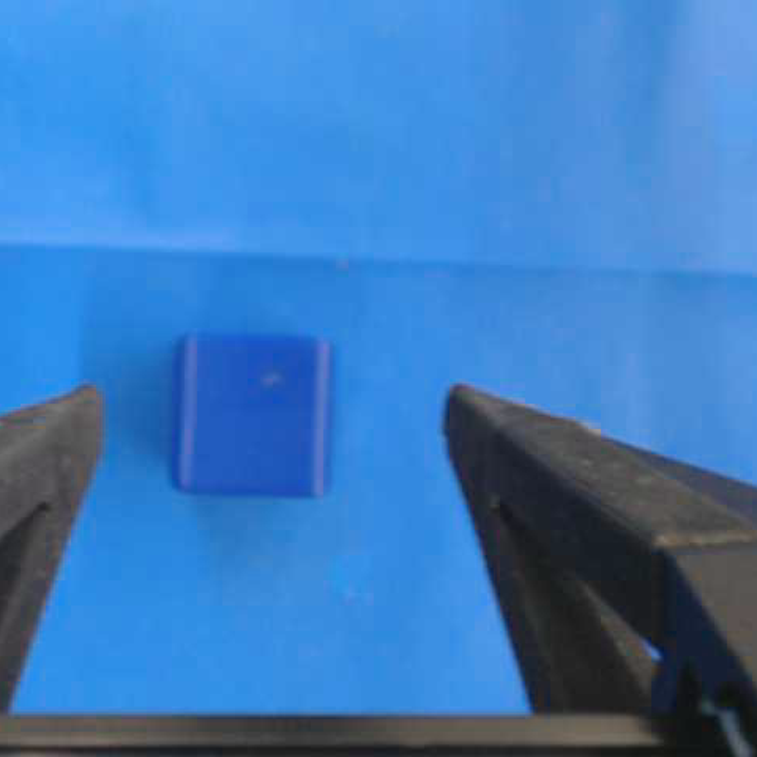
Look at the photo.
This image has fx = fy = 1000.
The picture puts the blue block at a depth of 256 mm.
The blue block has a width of 39 mm.
